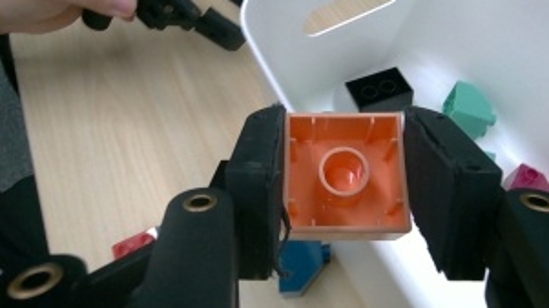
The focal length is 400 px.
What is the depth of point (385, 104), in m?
0.316
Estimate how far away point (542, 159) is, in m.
0.293
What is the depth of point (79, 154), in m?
0.327
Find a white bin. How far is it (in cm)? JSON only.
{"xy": [504, 20], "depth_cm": 27.3}
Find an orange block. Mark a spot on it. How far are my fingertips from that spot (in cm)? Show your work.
Where the fingertips would meet: pixel (340, 134), depth ≈ 11.2 cm
Orange block: pixel (345, 201), depth ≈ 9.8 cm
Forward = object depth - fingertip depth = 9.8 - 11.2 = -1.4 cm
Right of the fingertips ≈ 0.0 cm
Down from the fingertips ≈ 1.6 cm
Distance = sqrt(forward^2 + right^2 + down^2) = sqrt((-1.4)^2 + 0.0^2 + 1.6^2) = 2.1 cm
